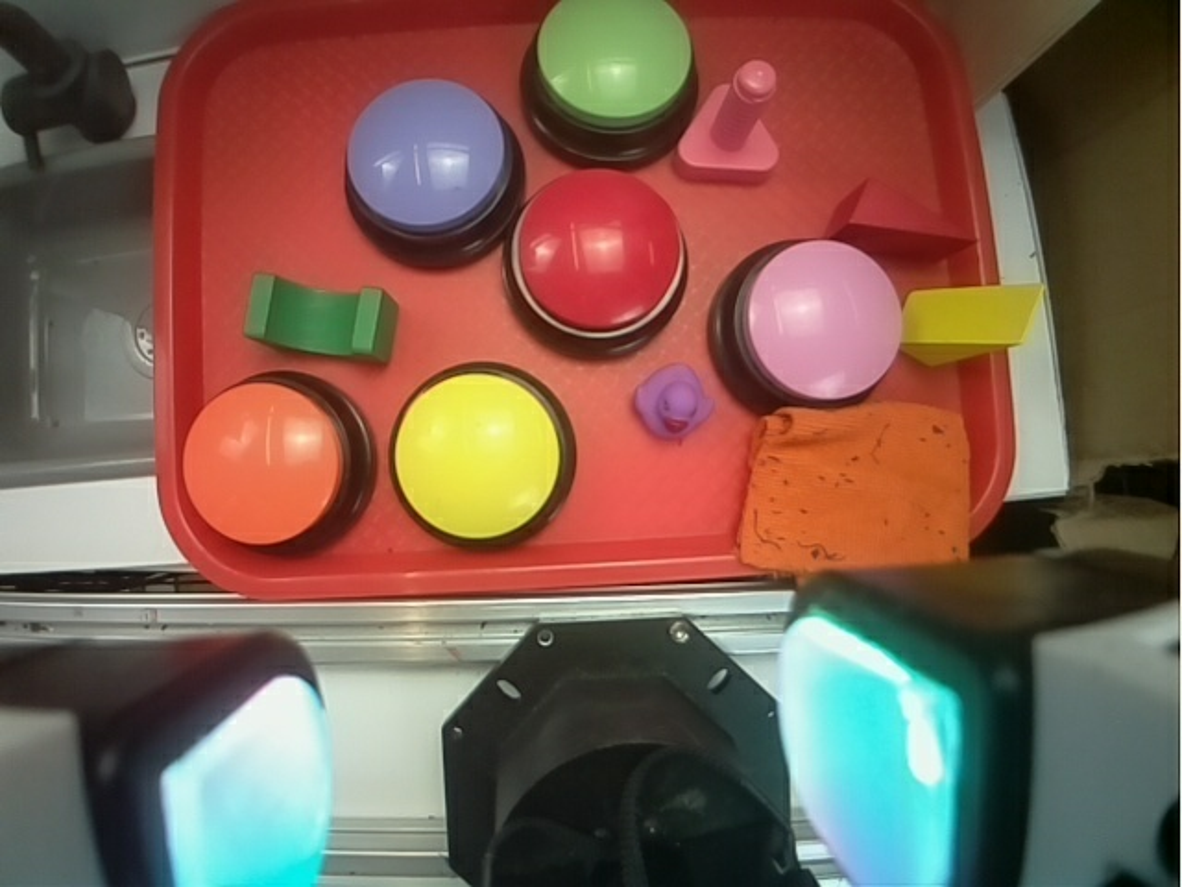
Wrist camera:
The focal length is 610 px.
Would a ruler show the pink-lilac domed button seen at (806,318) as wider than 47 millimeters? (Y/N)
Y
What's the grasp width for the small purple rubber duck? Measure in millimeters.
around 31 millimeters
